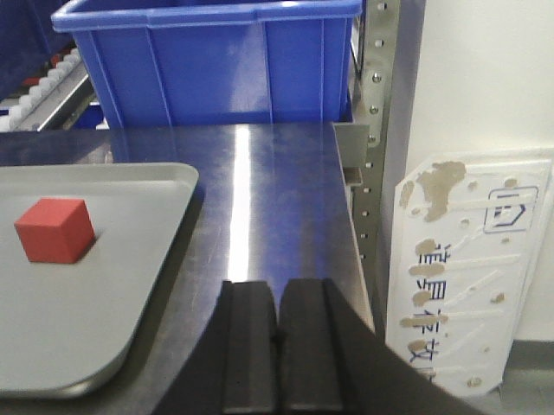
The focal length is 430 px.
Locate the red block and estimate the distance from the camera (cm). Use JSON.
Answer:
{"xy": [54, 228], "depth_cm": 30.4}

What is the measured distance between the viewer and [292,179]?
0.428 metres

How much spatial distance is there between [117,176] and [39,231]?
0.419 ft

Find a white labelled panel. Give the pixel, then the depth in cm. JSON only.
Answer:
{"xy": [459, 269], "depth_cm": 92.1}

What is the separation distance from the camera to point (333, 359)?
8.3 cm

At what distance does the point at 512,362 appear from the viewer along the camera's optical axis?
1.129 m

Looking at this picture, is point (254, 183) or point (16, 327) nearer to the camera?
point (16, 327)

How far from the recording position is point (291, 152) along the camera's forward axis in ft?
1.573

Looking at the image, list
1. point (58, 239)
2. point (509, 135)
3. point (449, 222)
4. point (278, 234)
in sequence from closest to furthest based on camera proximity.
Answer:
point (58, 239), point (278, 234), point (509, 135), point (449, 222)

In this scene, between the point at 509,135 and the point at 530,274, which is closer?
the point at 509,135

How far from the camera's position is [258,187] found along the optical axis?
41.8 cm

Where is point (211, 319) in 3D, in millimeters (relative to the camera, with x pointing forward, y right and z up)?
(96, -15, -28)

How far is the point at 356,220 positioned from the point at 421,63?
0.296 metres

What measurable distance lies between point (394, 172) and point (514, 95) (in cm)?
24.5

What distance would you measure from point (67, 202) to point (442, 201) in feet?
2.313

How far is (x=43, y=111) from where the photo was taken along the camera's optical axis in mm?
656

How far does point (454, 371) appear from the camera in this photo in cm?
106.8

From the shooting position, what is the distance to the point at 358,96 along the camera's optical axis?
0.627 meters

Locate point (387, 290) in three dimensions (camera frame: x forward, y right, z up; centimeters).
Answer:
(94.2, 24.0, -21.3)
